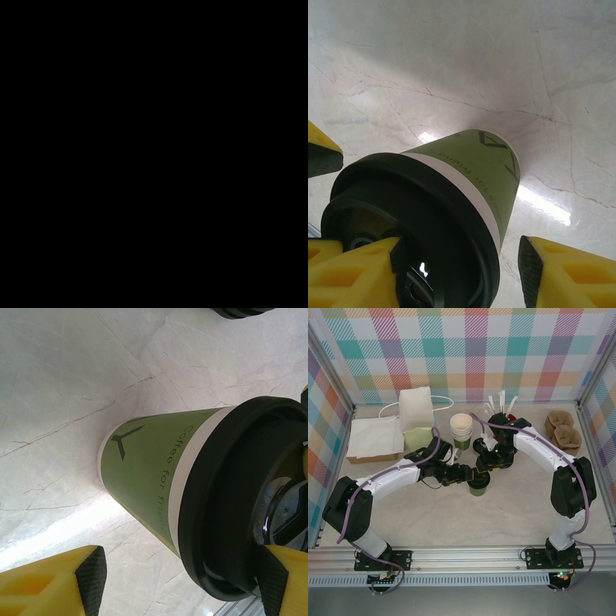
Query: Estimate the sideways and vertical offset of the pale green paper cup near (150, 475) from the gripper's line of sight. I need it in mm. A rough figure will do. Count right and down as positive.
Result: [-13, -21]
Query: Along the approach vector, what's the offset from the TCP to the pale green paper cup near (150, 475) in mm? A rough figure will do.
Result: 26
